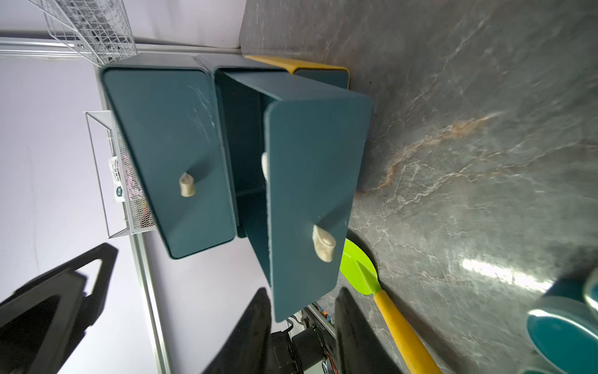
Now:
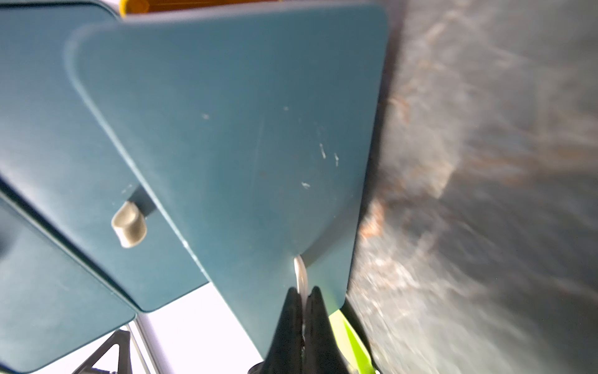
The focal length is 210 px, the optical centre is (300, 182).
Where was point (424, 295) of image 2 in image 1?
[408, 206]
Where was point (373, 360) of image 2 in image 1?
[378, 280]
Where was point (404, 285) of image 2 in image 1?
[401, 206]
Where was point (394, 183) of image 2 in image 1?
[399, 155]
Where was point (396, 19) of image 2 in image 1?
[403, 92]
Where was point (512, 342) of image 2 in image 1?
[441, 207]
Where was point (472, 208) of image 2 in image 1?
[427, 157]
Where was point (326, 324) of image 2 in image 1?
on the gripper
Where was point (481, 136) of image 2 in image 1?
[429, 131]
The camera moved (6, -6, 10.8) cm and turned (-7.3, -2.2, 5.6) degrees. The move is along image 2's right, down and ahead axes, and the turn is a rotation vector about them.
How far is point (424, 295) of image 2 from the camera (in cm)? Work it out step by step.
Match in image 1: (408, 206)
Lens distortion: small, but non-square pixels can throw off triangulation
Depth ≈ 9.0 cm
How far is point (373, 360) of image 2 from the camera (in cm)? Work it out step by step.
Match in image 1: (378, 280)
Lens distortion: small, but non-square pixels can throw off triangulation
Depth ≈ 16.4 cm
